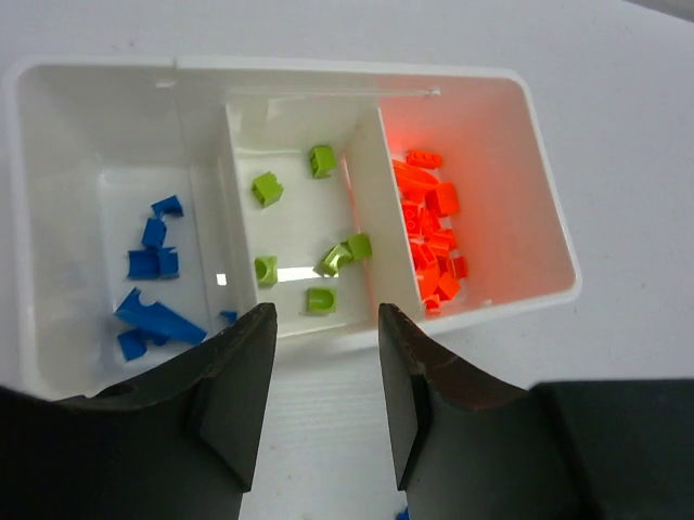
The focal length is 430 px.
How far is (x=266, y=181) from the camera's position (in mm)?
269

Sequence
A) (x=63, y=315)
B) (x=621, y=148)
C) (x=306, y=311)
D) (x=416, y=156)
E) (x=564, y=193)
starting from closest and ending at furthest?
(x=63, y=315), (x=306, y=311), (x=416, y=156), (x=564, y=193), (x=621, y=148)

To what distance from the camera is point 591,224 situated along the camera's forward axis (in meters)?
0.381

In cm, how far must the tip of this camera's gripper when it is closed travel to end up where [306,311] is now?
12.8

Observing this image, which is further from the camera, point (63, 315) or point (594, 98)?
point (594, 98)

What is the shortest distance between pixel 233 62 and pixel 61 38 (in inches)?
5.98

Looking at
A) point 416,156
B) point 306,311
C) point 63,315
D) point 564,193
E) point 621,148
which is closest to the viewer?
point 63,315

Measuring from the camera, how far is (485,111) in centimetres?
27.3

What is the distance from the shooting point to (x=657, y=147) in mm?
434

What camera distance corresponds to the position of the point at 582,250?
37.1cm

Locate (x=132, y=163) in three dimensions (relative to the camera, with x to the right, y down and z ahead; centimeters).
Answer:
(-13.2, -6.3, 25.6)

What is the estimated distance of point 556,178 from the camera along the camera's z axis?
37.9 cm

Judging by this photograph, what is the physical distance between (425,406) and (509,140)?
0.775 ft

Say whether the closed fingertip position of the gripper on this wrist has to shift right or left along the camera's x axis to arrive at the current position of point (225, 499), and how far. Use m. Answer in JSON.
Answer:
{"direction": "left", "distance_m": 0.020}

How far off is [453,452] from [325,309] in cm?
21.6

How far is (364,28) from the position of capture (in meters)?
0.344

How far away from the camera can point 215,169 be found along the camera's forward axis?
0.275m

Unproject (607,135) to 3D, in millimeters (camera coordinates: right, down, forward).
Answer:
(254, -128, 413)

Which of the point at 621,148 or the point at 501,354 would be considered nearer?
the point at 501,354

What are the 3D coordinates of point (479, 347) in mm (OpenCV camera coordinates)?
(98, 61, 317)

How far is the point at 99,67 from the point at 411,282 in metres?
0.180

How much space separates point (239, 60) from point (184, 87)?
0.096 ft

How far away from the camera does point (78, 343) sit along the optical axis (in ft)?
0.625

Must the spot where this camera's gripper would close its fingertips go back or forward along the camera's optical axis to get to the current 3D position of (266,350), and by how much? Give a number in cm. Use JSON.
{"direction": "back", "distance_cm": 2.1}

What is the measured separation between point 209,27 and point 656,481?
13.74 inches

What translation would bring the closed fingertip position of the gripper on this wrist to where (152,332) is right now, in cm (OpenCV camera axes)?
(-9.9, 1.9, 7.4)

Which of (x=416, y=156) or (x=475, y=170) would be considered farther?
(x=416, y=156)
